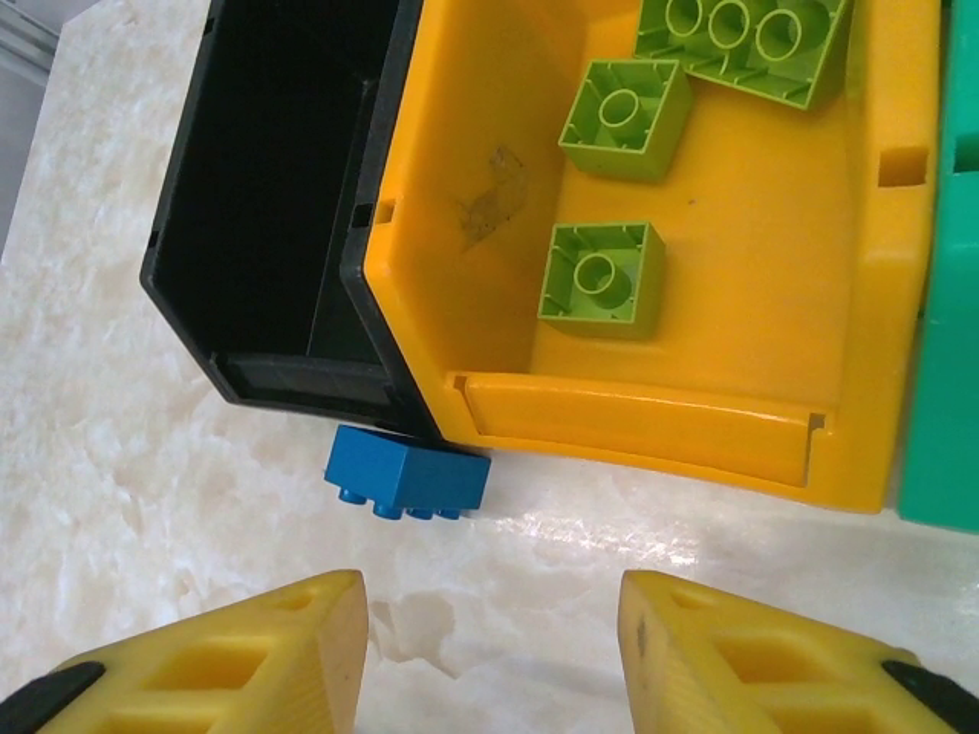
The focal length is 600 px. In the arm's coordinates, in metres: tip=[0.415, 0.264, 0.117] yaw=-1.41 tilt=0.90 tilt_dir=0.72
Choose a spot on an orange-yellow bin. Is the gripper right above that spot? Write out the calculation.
Orange-yellow bin: pixel (735, 415)
Spot straight below the gripper: (683, 573)
Offset right in the image ≈ 0.027 m
Offset up in the image ≈ 0.036 m
Image right, in the arm's axes = (cos(yaw), sin(yaw)) = (cos(-1.41), sin(-1.41)) = (0.160, -0.987)
Image up, in the arm's axes = (-sin(yaw), cos(yaw)) = (0.987, 0.160)
Move = offset right × image right + offset up × image up = 0.027 × (0.160, -0.987) + 0.036 × (0.987, 0.160) = (0.040, -0.021) m
New position = tip + move = (0.415, 0.264) + (0.040, -0.021) = (0.455, 0.243) m
Length of the move = √(0.040² + (-0.021)²) = 0.045 m
Lined up (within 0.02 m)? 0.045 ≥ 0.02, so no
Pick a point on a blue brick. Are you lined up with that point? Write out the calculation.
Blue brick: pixel (409, 473)
Spot straight below the gripper: (683, 573)
Offset right in the image ≈ -0.068 m
Offset up in the image ≈ 0.029 m
Image right, in the arm's axes = (cos(yaw), sin(yaw)) = (cos(-1.41), sin(-1.41)) = (0.160, -0.987)
Image up, in the arm's axes = (-sin(yaw), cos(yaw)) = (0.987, 0.160)
Move = offset right × image right + offset up × image up = -0.068 × (0.160, -0.987) + 0.029 × (0.987, 0.160) = (0.018, 0.072) m
New position = tip + move = (0.415, 0.264) + (0.018, 0.072) = (0.433, 0.336) m
Length of the move = √(0.018² + 0.072²) = 0.074 m
Lined up (within 0.02 m)? 0.074 ≥ 0.02, so no
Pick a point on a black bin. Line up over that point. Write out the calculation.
Black bin: pixel (277, 184)
Spot straight below the gripper: (683, 573)
Offset right in the image ≈ -0.150 m
Offset up in the image ≈ 0.160 m
Image right, in the arm's axes = (cos(yaw), sin(yaw)) = (cos(-1.41), sin(-1.41)) = (0.160, -0.987)
Image up, in the arm's axes = (-sin(yaw), cos(yaw)) = (0.987, 0.160)
Move = offset right × image right + offset up × image up = -0.150 × (0.160, -0.987) + 0.160 × (0.987, 0.160) = (0.134, 0.174) m
New position = tip + move = (0.415, 0.264) + (0.134, 0.174) = (0.549, 0.438) m
Length of the move = √(0.134² + 0.174²) = 0.220 m
Lined up before moving (within 0.02 m)? 0.220 ≥ 0.02, so no
